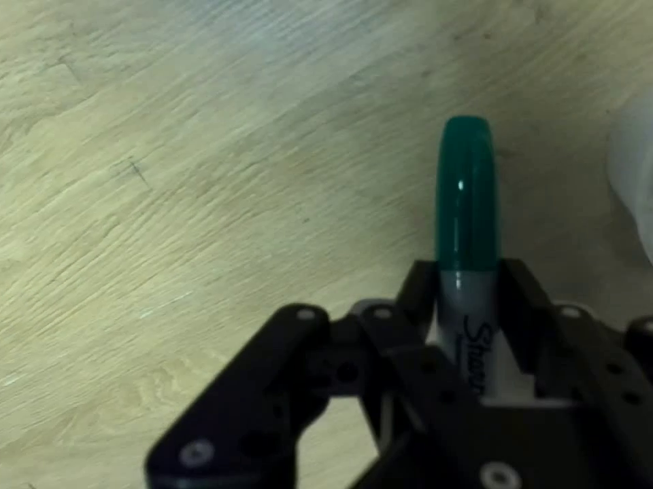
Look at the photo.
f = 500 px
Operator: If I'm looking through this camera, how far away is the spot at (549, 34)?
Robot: Its depth is about 0.248 m.
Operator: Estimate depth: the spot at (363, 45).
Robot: I'd estimate 0.261 m.
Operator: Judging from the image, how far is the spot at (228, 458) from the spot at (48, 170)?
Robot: Somewhere around 0.279 m.
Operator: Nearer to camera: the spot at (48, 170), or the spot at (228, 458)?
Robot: The nearer one is the spot at (228, 458).
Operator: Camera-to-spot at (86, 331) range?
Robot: Around 0.354 m.
